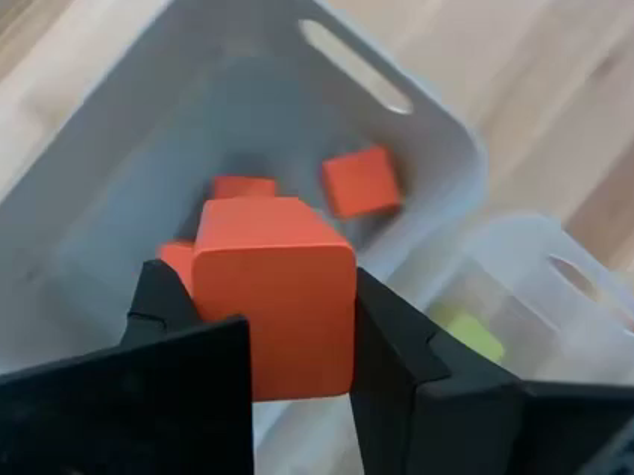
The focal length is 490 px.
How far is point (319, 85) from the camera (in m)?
0.247
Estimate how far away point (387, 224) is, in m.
0.254
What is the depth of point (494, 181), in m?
0.271
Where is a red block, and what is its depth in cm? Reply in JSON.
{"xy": [361, 190], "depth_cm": 23.3}
